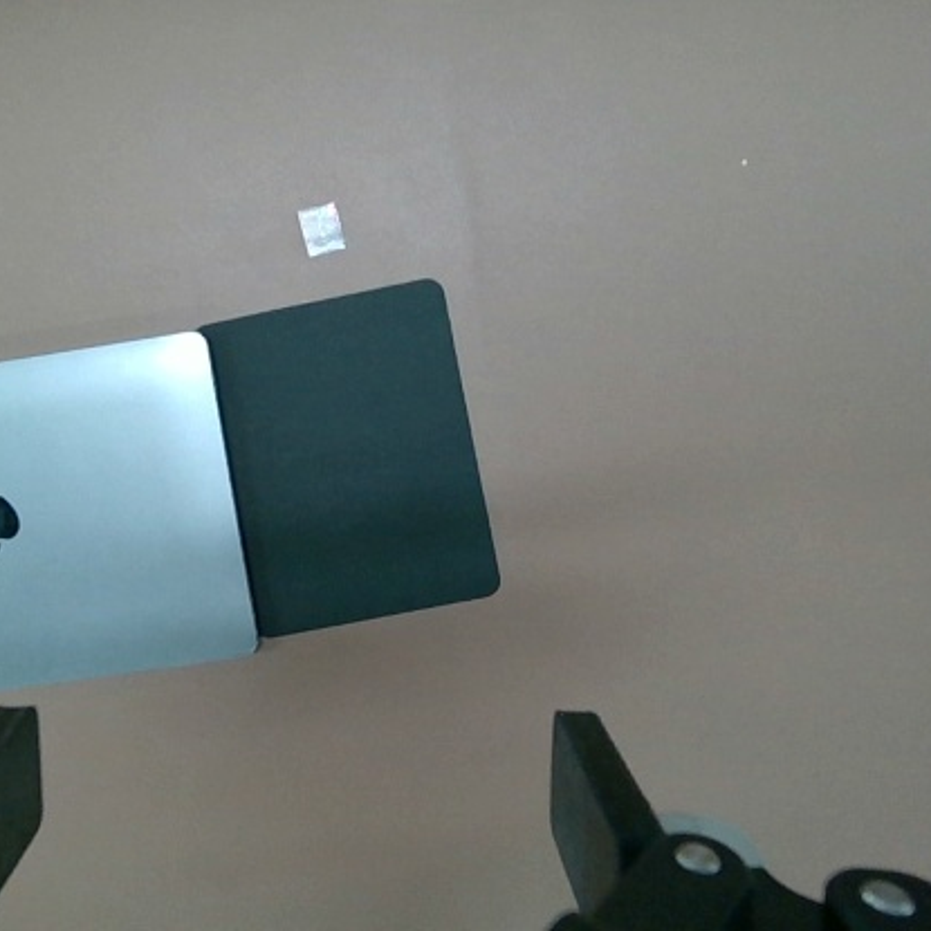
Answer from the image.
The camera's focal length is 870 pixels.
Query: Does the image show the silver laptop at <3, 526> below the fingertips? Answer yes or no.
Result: No.
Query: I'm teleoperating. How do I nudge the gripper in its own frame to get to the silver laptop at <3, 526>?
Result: Left 21.2cm, down 5.0cm, forward 38.2cm.
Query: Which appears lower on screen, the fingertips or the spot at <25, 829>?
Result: The spot at <25, 829>.
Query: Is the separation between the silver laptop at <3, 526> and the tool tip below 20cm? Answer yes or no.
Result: No.
